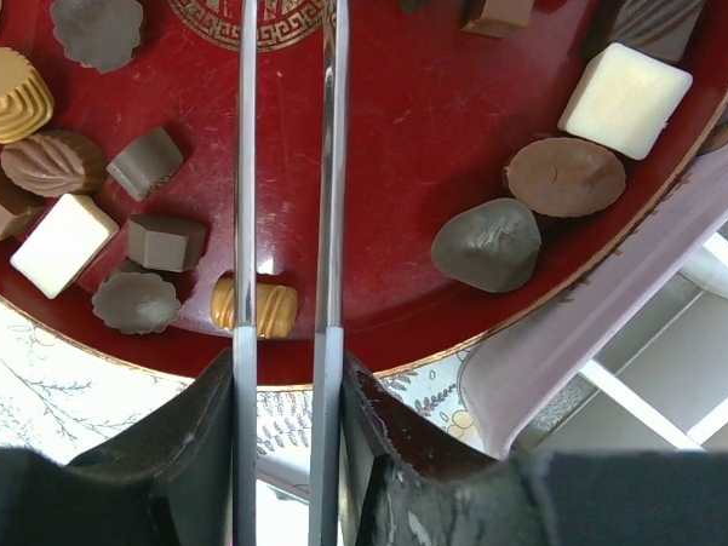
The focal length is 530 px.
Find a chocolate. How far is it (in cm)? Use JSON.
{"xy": [562, 174], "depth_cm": 16.4}
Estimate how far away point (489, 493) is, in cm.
4.0
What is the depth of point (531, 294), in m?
0.170
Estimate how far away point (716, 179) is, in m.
0.139
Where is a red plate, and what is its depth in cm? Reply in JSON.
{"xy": [458, 96], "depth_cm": 17.6}
